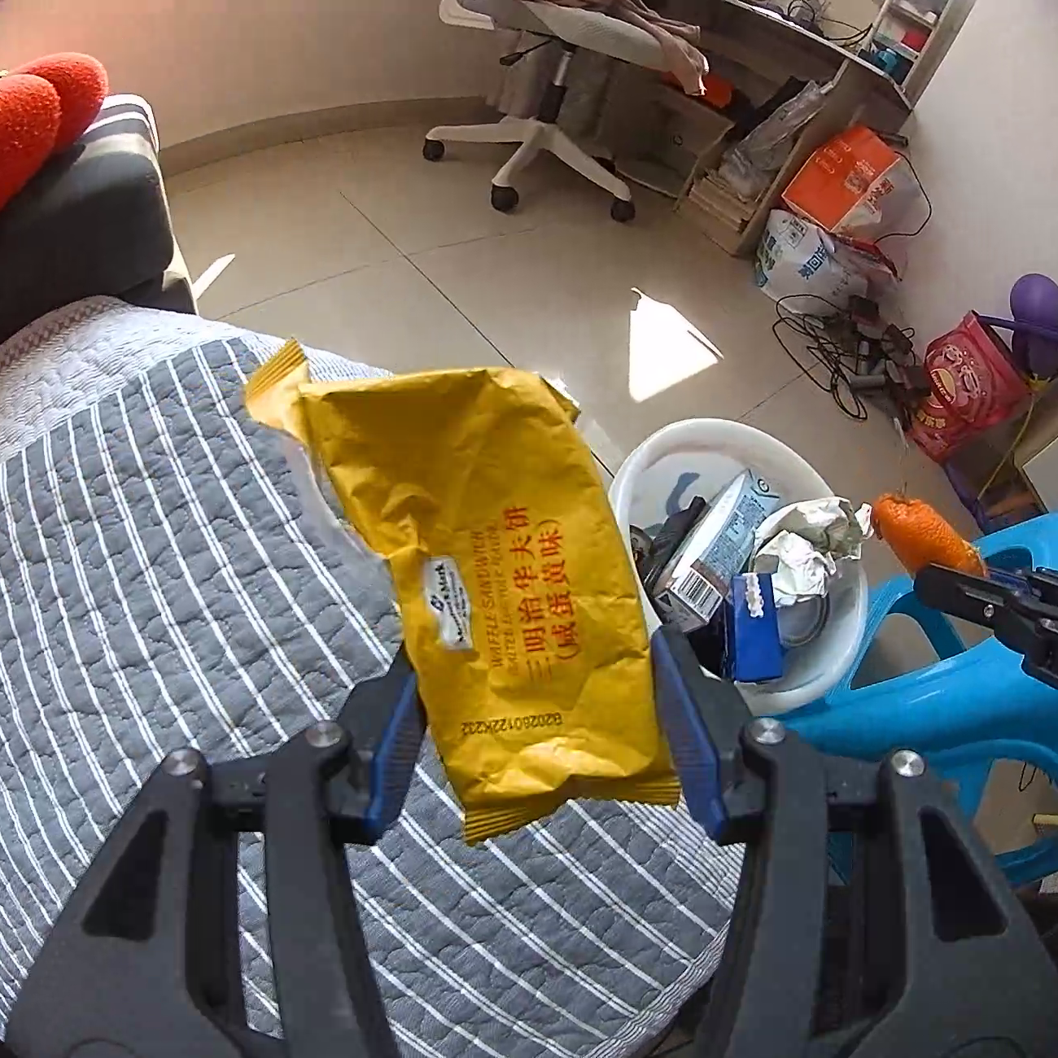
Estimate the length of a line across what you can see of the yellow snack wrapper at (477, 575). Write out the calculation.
Real size ≈ 5.3 cm
Endpoints: (399, 615), (610, 508)
Size in the image = √((610 - 399)² + (615 - 508)²) = 237 px
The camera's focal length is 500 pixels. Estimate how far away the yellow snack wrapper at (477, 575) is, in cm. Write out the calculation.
Depth = focal length · real size / size in the image = 500 · 5.3 / 237 = 11.2 cm
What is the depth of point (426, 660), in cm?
10.3
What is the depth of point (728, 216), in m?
1.137
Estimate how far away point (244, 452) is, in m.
0.250
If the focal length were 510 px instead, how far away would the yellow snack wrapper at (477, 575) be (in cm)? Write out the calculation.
Depth = focal length · real size / size in the image = 510 · 5.3 / 237 = 11.4 cm
